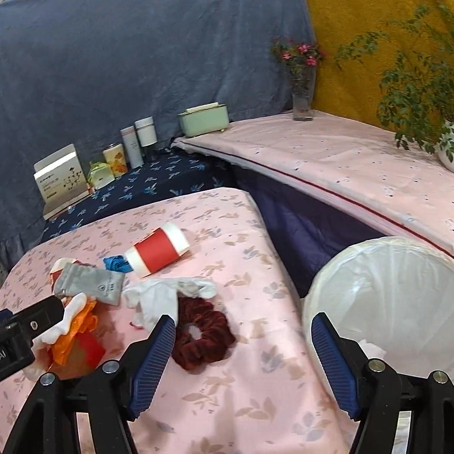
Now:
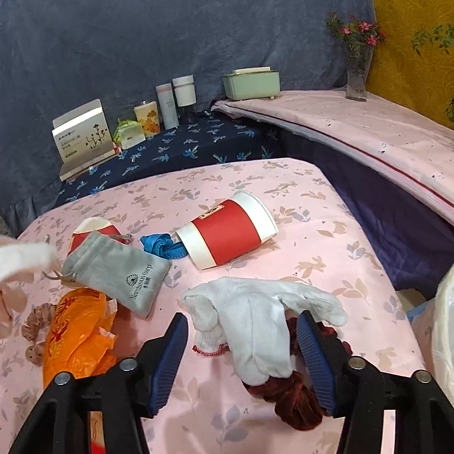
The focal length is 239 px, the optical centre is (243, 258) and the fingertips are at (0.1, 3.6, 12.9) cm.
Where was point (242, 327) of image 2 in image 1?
[151, 304]
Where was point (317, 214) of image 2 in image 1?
[227, 230]
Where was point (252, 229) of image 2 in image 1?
[171, 246]
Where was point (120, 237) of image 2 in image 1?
[87, 264]
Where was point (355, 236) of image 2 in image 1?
[253, 243]
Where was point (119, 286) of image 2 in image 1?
[95, 292]
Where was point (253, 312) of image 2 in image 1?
[157, 294]
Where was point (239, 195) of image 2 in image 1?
[165, 224]
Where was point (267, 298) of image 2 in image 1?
[167, 286]
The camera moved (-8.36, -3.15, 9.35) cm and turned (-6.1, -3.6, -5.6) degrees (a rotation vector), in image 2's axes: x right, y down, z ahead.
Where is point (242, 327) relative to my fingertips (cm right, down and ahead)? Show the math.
In image 1: (151, 304)
Lens distortion: too large to triangulate
Depth by eye ≈ 14.5 cm
Right of the camera = (x - centre x) × depth / focal length = (242 - 243) × 14.5 / 239 = -0.1 cm
Down from the camera = (y - centre y) × depth / focal length = (327 - 258) × 14.5 / 239 = 4.2 cm
Offset = (right, down, depth) - fingertips = (-0.1, 4.2, 14.5) - (0.1, 3.6, 12.9) = (-0.2, 0.6, 1.6) cm
Between the fingers? maybe
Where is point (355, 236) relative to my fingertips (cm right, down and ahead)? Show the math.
In image 1: (253, 243)
Lens distortion: too large to triangulate
Depth by eye ≈ 23.9 cm
Right of the camera ≈ 12.2 cm
Down from the camera ≈ -2.4 cm
Offset = (right, down, depth) - fingertips = (12.2, -2.4, 23.9) - (0.1, 3.6, 12.9) = (12.1, -6.0, 11.0) cm
Between the fingers? no
